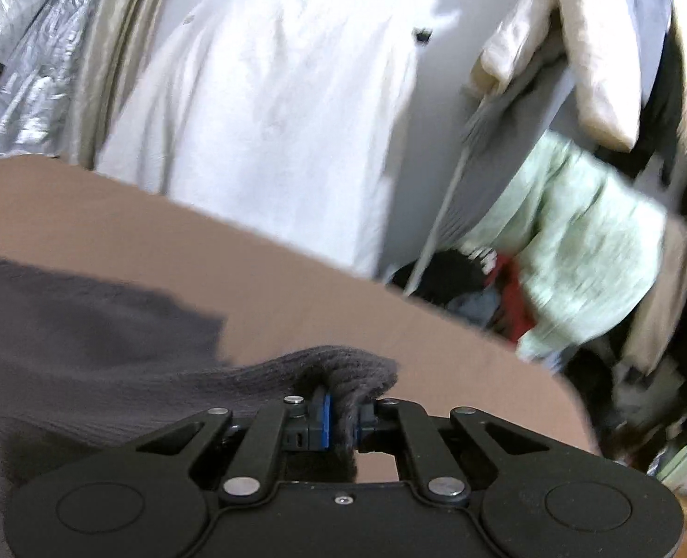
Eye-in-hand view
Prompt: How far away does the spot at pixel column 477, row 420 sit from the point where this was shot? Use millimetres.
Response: 82 millimetres

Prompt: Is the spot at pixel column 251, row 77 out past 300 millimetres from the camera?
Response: yes

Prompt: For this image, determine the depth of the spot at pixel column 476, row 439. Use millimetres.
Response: 71 millimetres

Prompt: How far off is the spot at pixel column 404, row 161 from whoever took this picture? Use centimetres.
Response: 86.3 centimetres

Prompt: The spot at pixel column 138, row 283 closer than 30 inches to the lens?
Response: yes

